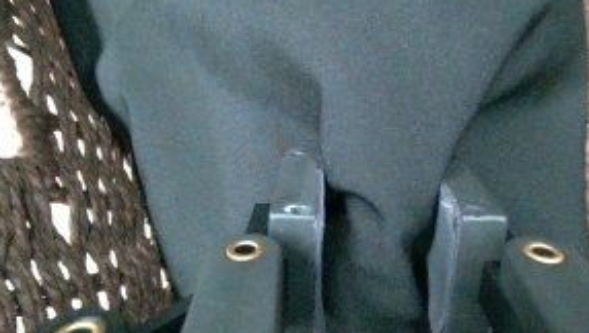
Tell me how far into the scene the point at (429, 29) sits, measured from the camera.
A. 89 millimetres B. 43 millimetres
A
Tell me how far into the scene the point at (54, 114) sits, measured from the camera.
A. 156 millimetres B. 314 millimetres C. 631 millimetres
A
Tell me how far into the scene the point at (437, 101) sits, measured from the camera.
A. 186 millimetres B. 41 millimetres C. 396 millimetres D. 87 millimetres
D
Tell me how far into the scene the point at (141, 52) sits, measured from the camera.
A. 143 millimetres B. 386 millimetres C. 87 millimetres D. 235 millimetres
A
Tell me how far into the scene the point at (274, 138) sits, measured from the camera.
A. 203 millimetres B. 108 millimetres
B
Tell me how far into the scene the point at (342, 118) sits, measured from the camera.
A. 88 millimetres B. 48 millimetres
A
